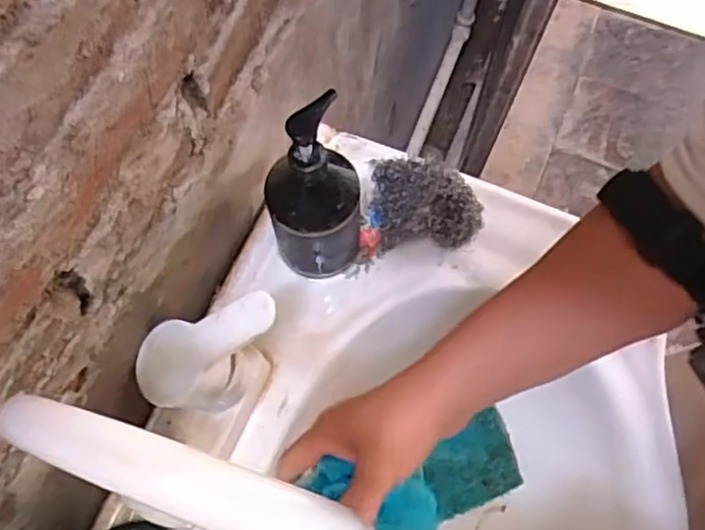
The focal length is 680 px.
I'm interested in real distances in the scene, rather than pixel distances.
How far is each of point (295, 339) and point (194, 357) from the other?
0.450ft

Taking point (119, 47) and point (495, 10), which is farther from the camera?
point (495, 10)

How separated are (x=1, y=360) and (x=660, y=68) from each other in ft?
5.304

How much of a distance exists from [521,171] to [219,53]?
112.7cm

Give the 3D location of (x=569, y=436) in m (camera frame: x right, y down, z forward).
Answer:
(0.183, 0.145, 0.580)

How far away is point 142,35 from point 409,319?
0.349m

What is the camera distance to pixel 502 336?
37.4 centimetres

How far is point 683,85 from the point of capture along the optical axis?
1.550 meters

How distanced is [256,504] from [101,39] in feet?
0.660

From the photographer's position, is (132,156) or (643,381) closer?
(132,156)

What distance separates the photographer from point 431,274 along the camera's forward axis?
589 mm

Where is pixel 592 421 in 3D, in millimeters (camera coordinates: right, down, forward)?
(197, 128, 564)

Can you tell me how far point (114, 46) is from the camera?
29.6 centimetres

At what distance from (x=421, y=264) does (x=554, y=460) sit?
0.201m

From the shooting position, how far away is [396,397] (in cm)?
38.7

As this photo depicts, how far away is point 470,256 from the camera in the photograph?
593 millimetres

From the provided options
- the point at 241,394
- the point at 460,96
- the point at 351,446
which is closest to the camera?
the point at 351,446

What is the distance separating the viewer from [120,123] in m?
0.327

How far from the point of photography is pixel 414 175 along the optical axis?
573mm

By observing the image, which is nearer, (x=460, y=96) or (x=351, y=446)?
(x=351, y=446)

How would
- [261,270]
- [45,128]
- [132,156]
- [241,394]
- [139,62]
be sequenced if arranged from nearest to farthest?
[45,128] < [139,62] < [132,156] < [241,394] < [261,270]

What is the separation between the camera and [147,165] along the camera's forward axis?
1.228ft

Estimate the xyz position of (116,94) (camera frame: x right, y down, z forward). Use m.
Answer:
(-0.110, -0.080, 0.311)
